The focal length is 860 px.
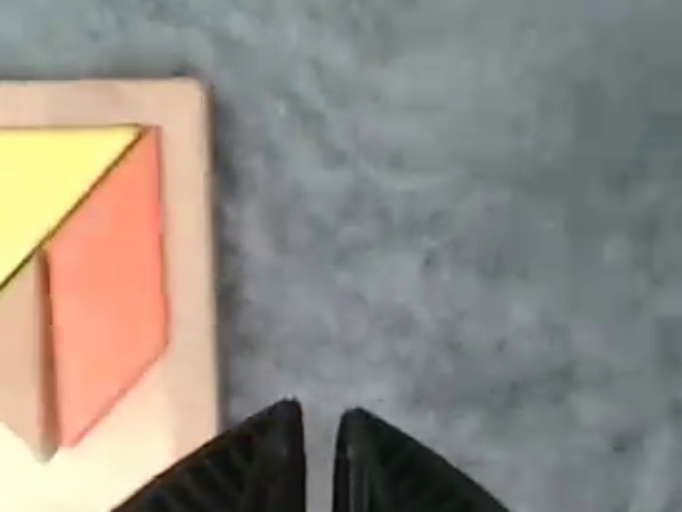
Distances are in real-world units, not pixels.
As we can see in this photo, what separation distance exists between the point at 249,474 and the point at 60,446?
0.352ft

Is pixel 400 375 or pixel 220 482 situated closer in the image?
pixel 220 482

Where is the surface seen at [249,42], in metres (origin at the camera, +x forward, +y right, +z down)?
(0.202, -0.021, -0.049)

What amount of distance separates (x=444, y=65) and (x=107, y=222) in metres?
0.09

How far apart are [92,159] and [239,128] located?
0.03 metres

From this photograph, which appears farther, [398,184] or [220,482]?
[398,184]

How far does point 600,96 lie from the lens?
203 mm

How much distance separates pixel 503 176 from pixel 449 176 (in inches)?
0.50

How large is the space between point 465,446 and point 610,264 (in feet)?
0.19

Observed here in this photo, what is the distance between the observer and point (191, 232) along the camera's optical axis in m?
0.20

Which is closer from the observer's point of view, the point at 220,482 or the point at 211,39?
the point at 220,482

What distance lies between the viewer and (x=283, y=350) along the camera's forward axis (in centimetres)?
20.8

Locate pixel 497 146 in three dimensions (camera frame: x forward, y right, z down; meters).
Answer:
(0.204, 0.037, -0.026)

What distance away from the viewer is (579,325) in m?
0.21

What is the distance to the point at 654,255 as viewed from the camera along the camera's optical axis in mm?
205

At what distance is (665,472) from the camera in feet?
0.69

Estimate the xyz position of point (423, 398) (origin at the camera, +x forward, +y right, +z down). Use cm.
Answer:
(20.8, 2.0, 3.5)

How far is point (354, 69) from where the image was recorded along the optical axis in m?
0.20

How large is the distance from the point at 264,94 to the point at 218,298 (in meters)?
0.05

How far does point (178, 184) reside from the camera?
7.72 inches

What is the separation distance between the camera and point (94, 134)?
195 mm
